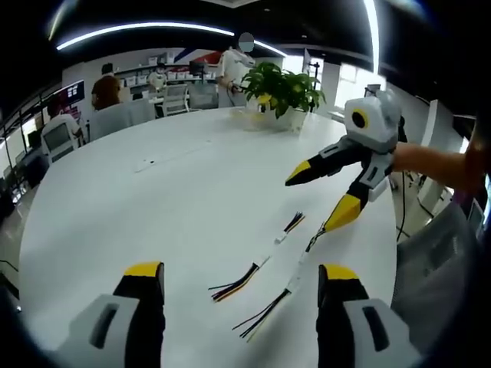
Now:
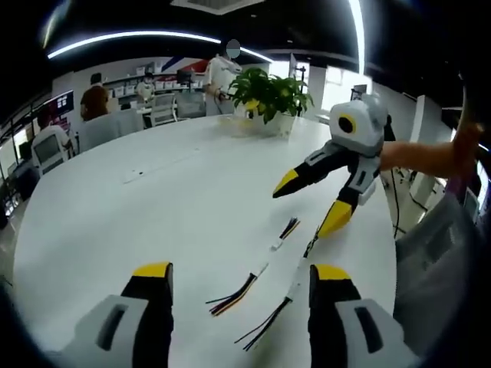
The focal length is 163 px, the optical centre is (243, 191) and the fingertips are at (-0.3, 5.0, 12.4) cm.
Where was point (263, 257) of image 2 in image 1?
[266, 249]
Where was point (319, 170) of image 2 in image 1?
[332, 164]
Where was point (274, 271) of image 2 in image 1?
[276, 263]
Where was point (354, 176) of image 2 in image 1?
[366, 171]
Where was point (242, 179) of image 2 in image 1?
[252, 173]
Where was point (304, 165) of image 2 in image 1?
[317, 158]
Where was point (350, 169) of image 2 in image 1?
[363, 165]
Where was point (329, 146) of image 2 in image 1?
[344, 141]
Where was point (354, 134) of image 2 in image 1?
[366, 129]
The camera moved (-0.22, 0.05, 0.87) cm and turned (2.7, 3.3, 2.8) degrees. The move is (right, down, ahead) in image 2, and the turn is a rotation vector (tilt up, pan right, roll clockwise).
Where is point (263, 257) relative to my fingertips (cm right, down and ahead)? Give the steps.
Match in image 1: (266, 249)
Lens distortion: small
Corrected for the turn = (266, 249) rotated by (-2.7, -3.3, -2.8) degrees = (260, 256)
Disparity in x = 260 - 263 = -3 px, too small to triangulate
Depth by eye ≈ 20.2 cm
Right of the camera ≈ 2.6 cm
Down from the camera ≈ 8.8 cm
From the fingertips = (right, down, depth) - fingertips = (2.6, 8.8, 20.2) - (-0.3, 5.0, 12.4) = (2.9, 3.8, 7.8) cm
Would the fingertips close on that exact spot? no
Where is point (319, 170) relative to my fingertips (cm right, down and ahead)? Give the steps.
Match in image 1: (332, 164)
Lens distortion: too large to triangulate
Depth by eye ≈ 21.7 cm
Right of the camera ≈ 11.1 cm
Down from the camera ≈ -3.0 cm
From the fingertips = (right, down, depth) - fingertips = (11.1, -3.0, 21.7) - (-0.3, 5.0, 12.4) = (11.4, -8.0, 9.3) cm
Would the fingertips close on that exact spot? no
